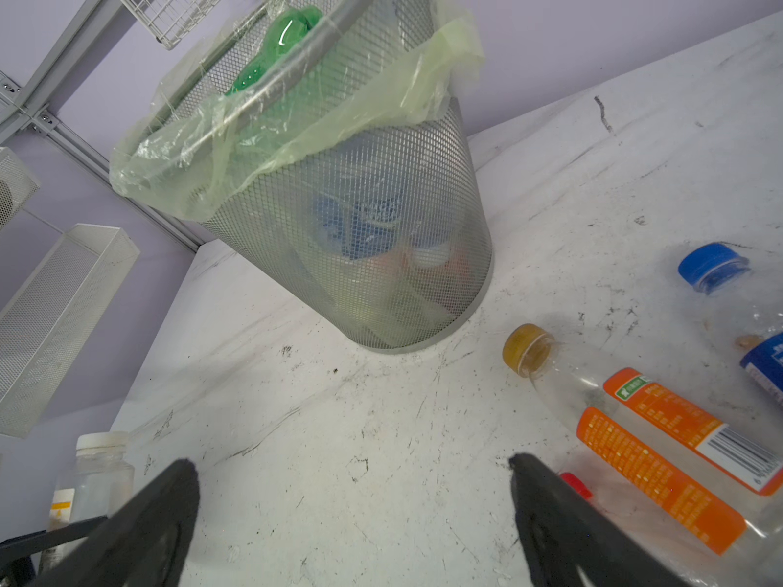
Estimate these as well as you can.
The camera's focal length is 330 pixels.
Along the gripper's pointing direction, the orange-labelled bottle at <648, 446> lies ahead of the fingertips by 6.4 centimeters.
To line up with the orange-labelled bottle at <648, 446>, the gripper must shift right.
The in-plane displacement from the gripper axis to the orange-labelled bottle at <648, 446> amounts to 17.0 centimeters to the right and 7.3 centimeters down.
